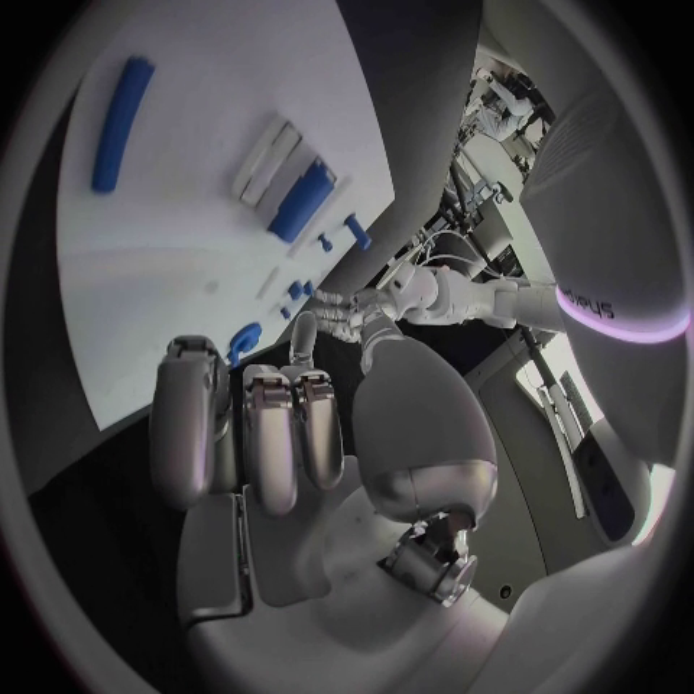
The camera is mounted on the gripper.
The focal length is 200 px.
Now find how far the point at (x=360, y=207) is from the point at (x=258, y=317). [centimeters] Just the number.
20.8
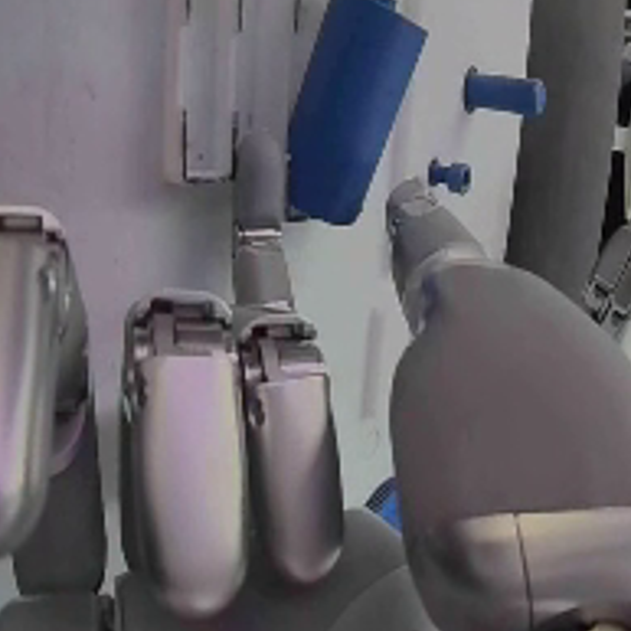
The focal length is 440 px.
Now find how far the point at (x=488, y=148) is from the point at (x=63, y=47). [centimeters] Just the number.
23.9
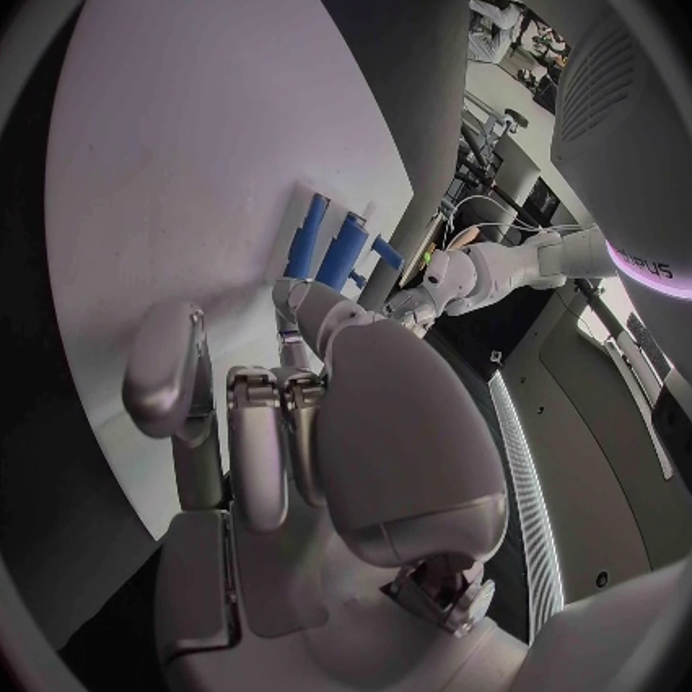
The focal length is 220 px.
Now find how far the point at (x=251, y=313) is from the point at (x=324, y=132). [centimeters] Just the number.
10.3
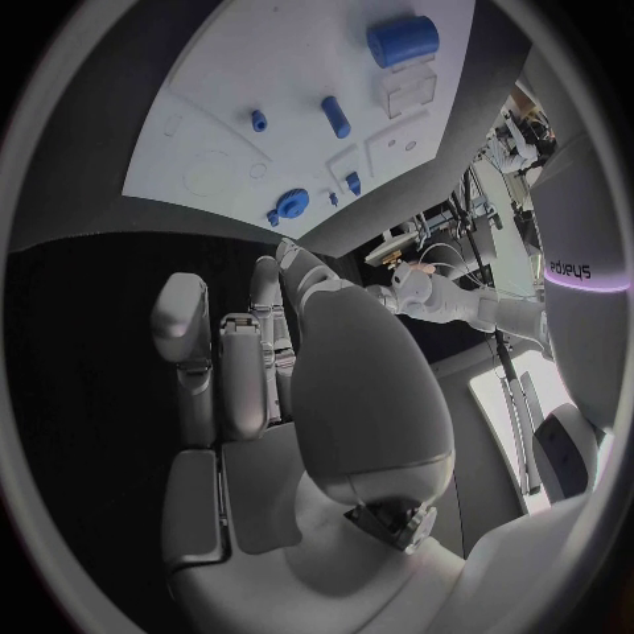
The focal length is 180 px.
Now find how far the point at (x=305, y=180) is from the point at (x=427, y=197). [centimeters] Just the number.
52.9
